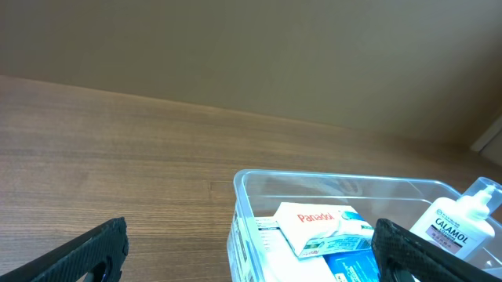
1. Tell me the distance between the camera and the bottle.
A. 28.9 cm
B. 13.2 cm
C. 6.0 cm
A
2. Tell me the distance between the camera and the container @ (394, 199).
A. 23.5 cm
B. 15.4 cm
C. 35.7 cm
C
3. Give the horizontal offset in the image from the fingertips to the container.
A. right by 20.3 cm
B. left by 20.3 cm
A
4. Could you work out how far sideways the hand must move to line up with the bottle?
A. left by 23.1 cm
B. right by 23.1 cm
B
